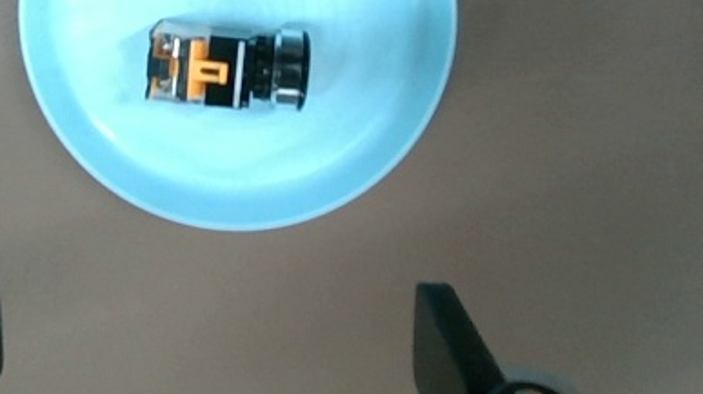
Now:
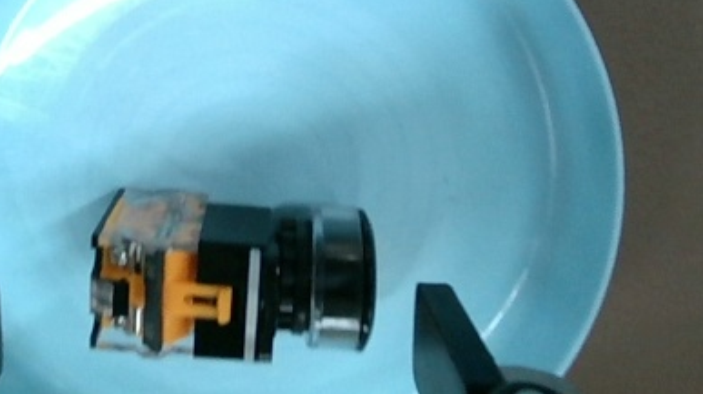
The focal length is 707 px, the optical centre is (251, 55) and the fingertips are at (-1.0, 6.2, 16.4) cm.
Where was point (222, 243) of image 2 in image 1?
[223, 37]
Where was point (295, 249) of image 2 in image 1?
[264, 49]
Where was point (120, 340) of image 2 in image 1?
[163, 95]
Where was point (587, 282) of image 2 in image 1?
[431, 87]
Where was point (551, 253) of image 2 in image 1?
[414, 73]
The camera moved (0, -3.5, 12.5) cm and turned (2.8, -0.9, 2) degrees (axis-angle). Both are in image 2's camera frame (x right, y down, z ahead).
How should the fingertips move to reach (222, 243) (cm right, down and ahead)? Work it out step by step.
In image 1: (223, 37)
Lens distortion: small
With the camera's turn undone = (223, 37) rotated by (-2.8, 0.9, -2) degrees = (234, 72)
Shift in y = 72 − 243 = -171 px
Pixels from centre = 72 − 55 = 17 px
Depth = (focal length × move down − pixels from centre × move ahead) / shift = (707 × (-3.5) − 17 × 12.5) / (-171) = (-2474.5 − 212.5) / (-171) = -2687 / (-171) = 15.7 cm
Right of the camera = (x − centre x) × depth / focal length = (222 − 251) × 15.7 / 707 = -0.6 cm
Down from the camera = (y − centre y) × depth / focal length = (243 − 55) × 15.7 / 707 = 4.2 cm
From the fingertips = (right, down, depth) − fingertips = (-0.6, 4.2, 15.7) − (-1.0, 6.2, 16.4) = (0.4, -2.0, -0.7) cm
Between the fingers? no
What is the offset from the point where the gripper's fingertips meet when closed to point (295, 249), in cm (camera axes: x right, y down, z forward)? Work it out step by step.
In image 1: (264, 49)
Lens distortion: small
With the camera's turn undone = (264, 49) rotated by (-2.8, 0.9, -2) degrees = (276, 83)
Shift in y = 83 − 249 = -166 px
Pixels from centre = 83 − 55 = 28 px
Depth = (focal length × move down − pixels from centre × move ahead) / shift = (707 × (-3.5) − 28 × 12.5) / (-166) = (-2474.5 − 350) / (-166) = -2824.5 / (-166) = 17.0 cm
Right of the camera = (x − centre x) × depth / focal length = (295 − 251) × 17.0 / 707 = 1.1 cm
Down from the camera = (y − centre y) × depth / focal length = (249 − 55) × 17.0 / 707 = 4.7 cm
From the fingertips = (right, down, depth) − fingertips = (1.1, 4.7, 17.0) − (-1.0, 6.2, 16.4) = (2.1, -1.5, 0.6) cm
Between the fingers? maybe
